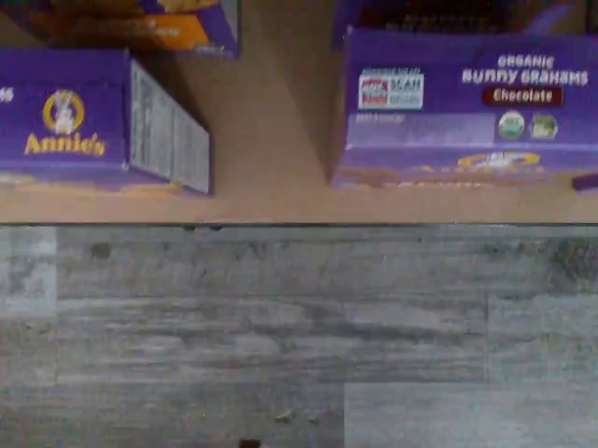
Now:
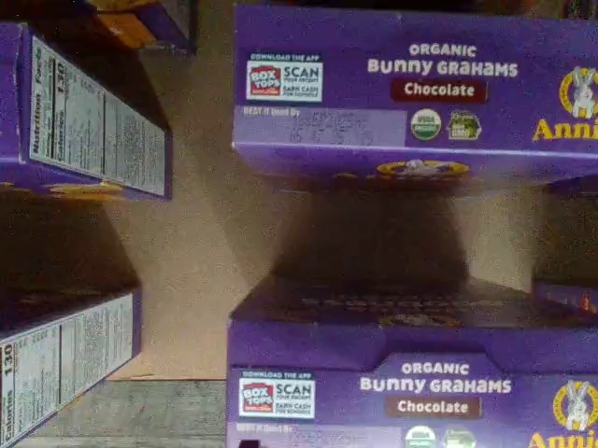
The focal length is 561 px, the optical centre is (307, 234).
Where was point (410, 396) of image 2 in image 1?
[503, 89]
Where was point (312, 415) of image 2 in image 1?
[419, 108]
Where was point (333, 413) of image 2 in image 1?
[437, 106]
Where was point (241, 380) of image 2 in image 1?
[359, 80]
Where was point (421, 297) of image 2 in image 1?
hidden
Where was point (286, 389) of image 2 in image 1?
[397, 86]
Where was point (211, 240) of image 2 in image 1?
[276, 95]
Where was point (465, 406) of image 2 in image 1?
[549, 97]
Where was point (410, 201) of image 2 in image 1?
hidden
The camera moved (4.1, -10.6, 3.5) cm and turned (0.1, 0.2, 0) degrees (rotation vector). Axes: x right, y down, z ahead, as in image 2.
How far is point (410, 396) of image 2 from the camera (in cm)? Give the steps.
Same point in image 1: (503, 89)
Lens distortion: small
Without the rotation = (503, 89) rotated by (-0.1, -0.2, 0) degrees = (501, 90)
Parallax in y = 90 - 396 = -306 px
Pixels from centre = 90 - 234 = -144 px
Depth = (focal length * move down - pixels from centre * move ahead) / parallax = (561 * (-10.6) - (-144) * 3.5) / (-306) = (-5946.6 - (-504)) / (-306) = -5442.6 / (-306) = 17.8 cm
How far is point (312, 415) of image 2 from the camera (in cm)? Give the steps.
Same point in image 1: (419, 108)
Lens distortion: small
Without the rotation = (419, 108) rotated by (-0.1, -0.2, 0) degrees = (417, 109)
Parallax in y = 109 - 415 = -306 px
Pixels from centre = 109 - 234 = -125 px
Depth = (focal length * move down - pixels from centre * move ahead) / parallax = (561 * (-10.6) - (-125) * 3.5) / (-306) = (-5946.6 - (-437.5)) / (-306) = -5509.1 / (-306) = 18.0 cm
